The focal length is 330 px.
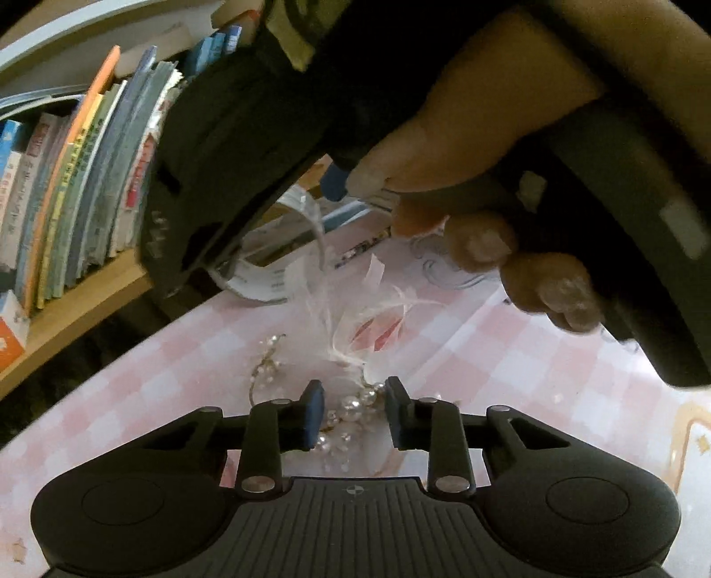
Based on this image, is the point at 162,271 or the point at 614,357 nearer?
the point at 162,271

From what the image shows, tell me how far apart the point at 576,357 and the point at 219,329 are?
239 mm

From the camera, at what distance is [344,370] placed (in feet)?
0.532

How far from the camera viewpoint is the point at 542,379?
163 mm

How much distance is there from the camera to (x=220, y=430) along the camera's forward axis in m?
0.083

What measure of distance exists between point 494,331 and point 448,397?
0.191ft

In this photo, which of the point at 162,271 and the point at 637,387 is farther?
the point at 637,387

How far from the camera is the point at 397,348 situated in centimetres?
19.4

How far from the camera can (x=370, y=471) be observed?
0.457 ft

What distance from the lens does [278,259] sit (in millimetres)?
280

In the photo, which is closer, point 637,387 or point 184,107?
point 184,107

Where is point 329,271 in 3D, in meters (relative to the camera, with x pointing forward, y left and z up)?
(0.259, 0.022, 0.028)

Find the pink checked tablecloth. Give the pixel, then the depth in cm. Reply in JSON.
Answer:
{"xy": [510, 355], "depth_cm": 17.9}

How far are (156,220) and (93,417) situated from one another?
7.53 inches

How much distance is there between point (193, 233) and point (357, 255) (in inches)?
8.03

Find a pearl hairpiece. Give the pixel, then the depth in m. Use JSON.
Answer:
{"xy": [352, 411], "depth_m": 0.150}

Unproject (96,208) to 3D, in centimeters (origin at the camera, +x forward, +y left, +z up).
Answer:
(22.3, 23.8, 9.0)

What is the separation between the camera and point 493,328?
0.644 ft

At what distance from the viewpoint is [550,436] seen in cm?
7.2
